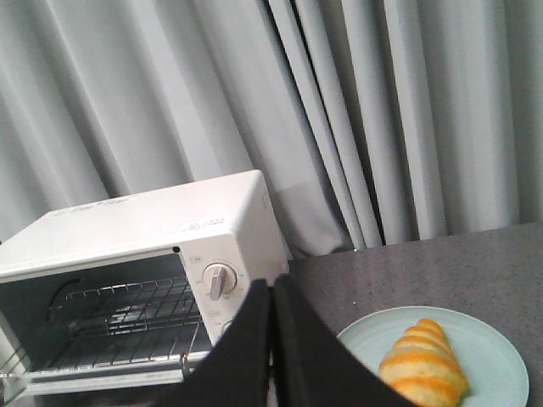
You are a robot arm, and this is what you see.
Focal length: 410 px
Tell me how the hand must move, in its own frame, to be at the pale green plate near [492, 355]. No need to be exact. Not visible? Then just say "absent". Right by 231 millimetres, down by 242 millimetres, forward by 250 millimetres.
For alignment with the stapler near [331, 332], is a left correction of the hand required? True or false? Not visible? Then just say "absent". absent
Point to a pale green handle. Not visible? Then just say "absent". absent
